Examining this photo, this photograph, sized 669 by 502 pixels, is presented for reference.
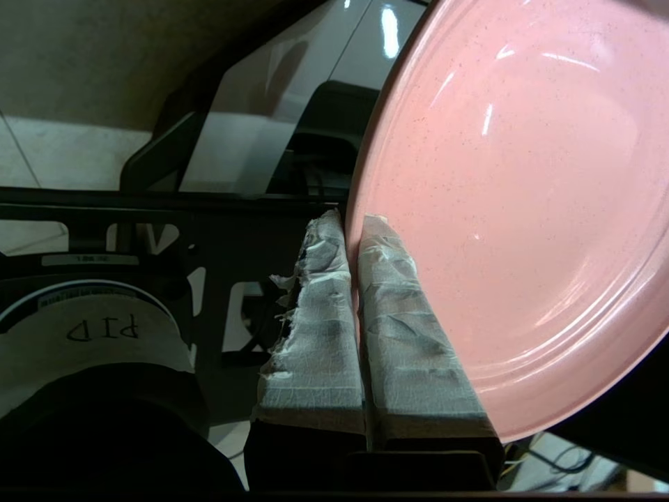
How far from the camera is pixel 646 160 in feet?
0.657

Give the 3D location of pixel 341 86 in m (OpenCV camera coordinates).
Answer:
(0.006, -0.163, 0.448)

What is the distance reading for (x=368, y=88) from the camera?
0.463 metres

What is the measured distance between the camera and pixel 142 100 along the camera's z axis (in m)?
0.586

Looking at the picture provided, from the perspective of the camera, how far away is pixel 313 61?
42.3cm

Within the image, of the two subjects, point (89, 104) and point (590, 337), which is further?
point (89, 104)

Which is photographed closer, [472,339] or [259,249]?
[472,339]

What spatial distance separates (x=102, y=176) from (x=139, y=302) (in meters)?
0.482

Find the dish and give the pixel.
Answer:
[548, 194]

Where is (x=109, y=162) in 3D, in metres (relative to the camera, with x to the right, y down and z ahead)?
(-0.308, -0.120, 0.600)

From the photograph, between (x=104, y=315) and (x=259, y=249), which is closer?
(x=104, y=315)

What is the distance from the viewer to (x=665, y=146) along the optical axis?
7.82 inches

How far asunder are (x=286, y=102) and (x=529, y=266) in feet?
0.990

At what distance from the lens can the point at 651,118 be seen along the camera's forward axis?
19.2 cm

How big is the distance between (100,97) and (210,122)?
24.2 cm

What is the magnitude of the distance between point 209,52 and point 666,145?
1.821 ft

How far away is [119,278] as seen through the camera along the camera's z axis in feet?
0.667

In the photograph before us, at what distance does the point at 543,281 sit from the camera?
205 millimetres
